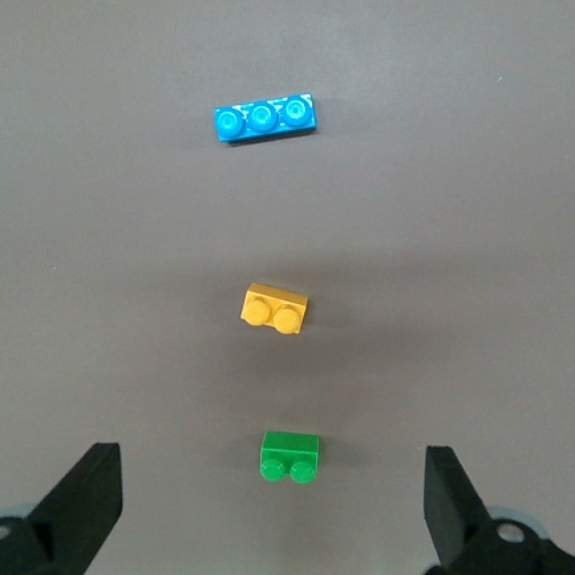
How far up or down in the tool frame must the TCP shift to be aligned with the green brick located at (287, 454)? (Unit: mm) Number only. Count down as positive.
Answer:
181
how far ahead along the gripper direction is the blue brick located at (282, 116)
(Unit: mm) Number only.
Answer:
328
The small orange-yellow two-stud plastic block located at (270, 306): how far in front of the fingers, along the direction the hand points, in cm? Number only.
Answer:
35.4
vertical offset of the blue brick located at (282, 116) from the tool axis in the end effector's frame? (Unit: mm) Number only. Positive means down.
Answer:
-169
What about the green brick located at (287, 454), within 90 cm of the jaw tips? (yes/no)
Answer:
yes
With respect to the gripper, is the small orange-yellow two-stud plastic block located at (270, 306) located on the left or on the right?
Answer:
left
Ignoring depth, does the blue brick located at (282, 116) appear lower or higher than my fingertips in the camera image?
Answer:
higher
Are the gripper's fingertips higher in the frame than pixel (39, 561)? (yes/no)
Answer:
yes
